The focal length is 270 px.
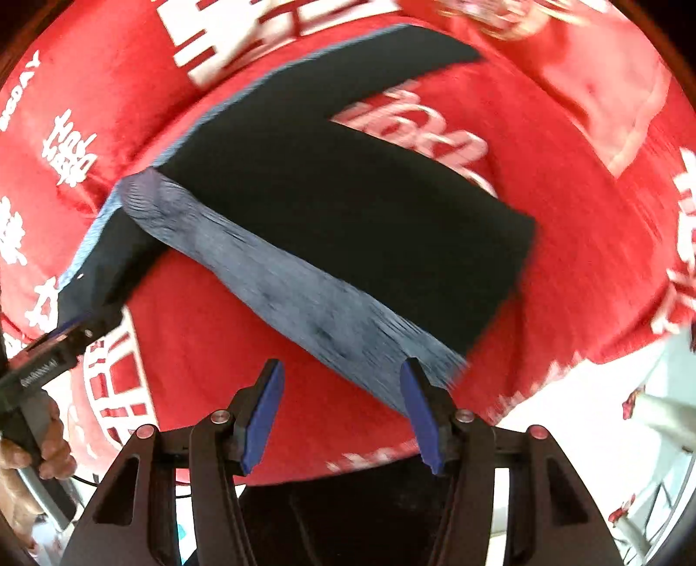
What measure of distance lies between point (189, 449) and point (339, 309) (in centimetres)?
10.2

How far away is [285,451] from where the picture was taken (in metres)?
0.16

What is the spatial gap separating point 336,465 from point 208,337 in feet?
0.44

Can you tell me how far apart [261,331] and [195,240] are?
0.08m

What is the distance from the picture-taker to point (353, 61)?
197 millimetres

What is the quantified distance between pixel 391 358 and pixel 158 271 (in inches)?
9.11

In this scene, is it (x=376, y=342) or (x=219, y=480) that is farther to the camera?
(x=376, y=342)

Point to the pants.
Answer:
[348,183]

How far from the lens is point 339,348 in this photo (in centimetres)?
14.6

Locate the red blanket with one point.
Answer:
(587, 217)

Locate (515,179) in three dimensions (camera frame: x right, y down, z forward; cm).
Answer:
(12.0, -7.7, 15.0)

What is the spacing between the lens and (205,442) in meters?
0.06

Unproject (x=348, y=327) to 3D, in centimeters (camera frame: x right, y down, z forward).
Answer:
(0.3, 2.0, 14.4)

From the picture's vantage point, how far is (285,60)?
0.787 ft

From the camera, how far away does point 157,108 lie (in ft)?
0.87

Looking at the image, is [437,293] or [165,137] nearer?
[437,293]

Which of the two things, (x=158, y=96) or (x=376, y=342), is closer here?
(x=376, y=342)

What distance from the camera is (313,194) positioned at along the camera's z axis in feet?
0.56

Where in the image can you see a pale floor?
(609, 435)

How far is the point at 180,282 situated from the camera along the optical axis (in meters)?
0.21
